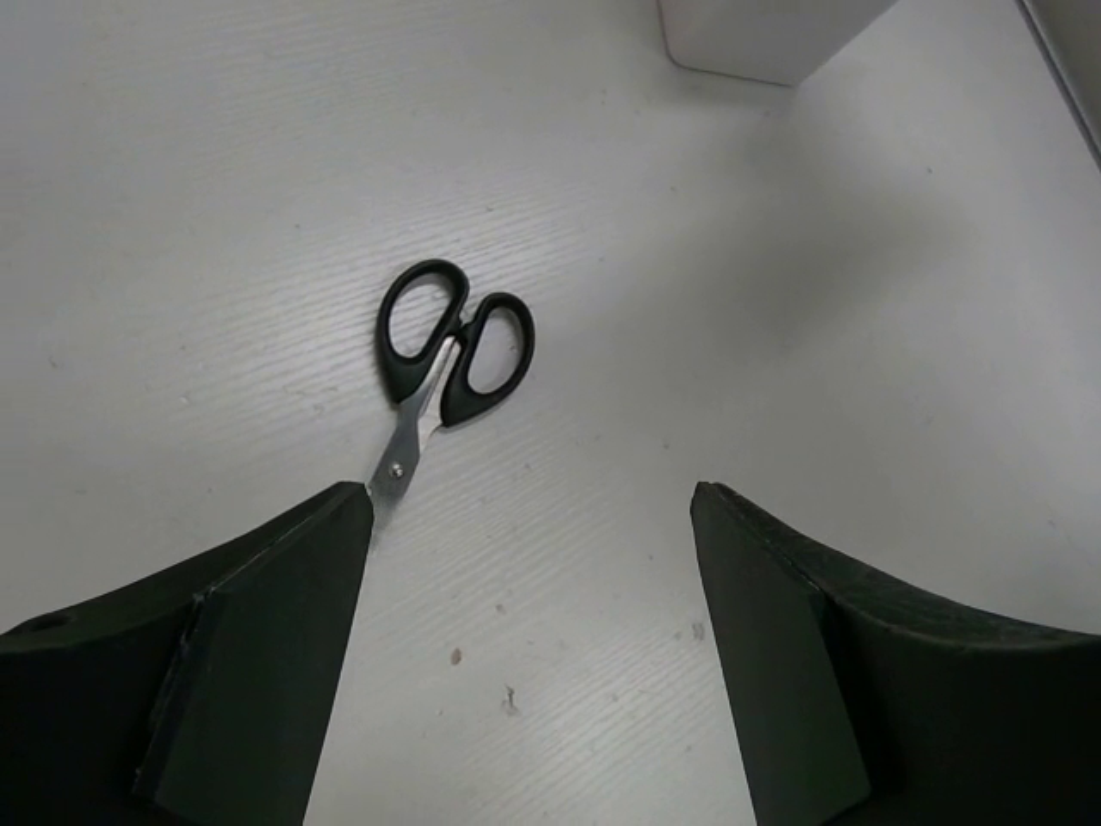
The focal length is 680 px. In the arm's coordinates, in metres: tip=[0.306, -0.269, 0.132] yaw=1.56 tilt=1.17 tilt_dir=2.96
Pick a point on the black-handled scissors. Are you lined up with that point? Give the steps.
Black-handled scissors: at (410, 377)
Spot straight below the gripper: (426, 538)
Offset right in the image ≈ -0.011 m
Offset up in the image ≈ 0.061 m
Image right, in the arm's axes = (cos(yaw), sin(yaw)) = (cos(1.56), sin(1.56)) = (0.011, 1.000)
Image up, in the arm's axes = (-sin(yaw), cos(yaw)) = (-1.000, 0.011)
Move = offset right × image right + offset up × image up = -0.011 × (0.011, 1.000) + 0.061 × (-1.000, 0.011) = (-0.061, -0.010) m
Target = tip + move = (0.306, -0.269) + (-0.061, -0.010) = (0.245, -0.279) m
Length of the move = √((-0.061)² + (-0.010)²) = 0.062 m
Lined up (within 0.02 m)? 0.062 ≥ 0.02, so no
